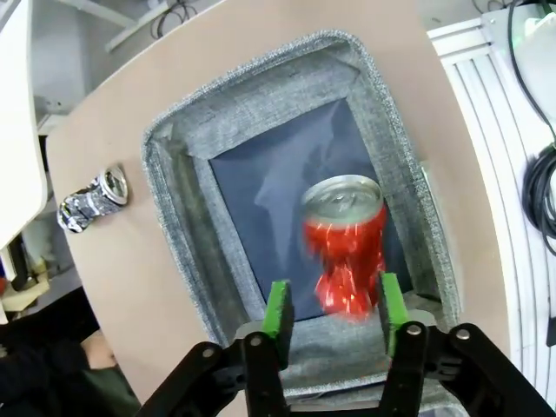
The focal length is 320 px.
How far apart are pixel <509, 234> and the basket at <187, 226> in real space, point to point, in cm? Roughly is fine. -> approx. 44 cm
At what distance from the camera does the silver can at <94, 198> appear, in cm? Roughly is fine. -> approx. 38 cm
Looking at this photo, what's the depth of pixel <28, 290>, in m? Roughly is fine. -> approx. 1.44 m
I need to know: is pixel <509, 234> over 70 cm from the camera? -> no
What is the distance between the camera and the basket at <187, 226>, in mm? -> approx. 304 mm
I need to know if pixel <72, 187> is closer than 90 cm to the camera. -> yes
